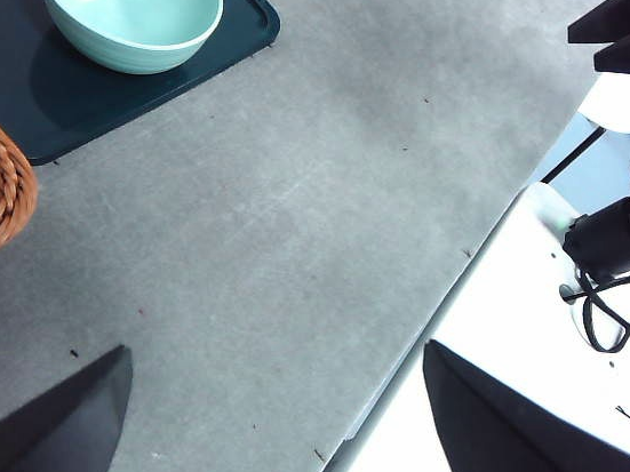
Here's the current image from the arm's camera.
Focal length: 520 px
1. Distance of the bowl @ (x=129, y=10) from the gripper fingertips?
362 mm
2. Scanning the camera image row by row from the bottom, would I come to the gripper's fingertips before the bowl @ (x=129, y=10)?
yes
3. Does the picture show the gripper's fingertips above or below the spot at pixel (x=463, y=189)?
below
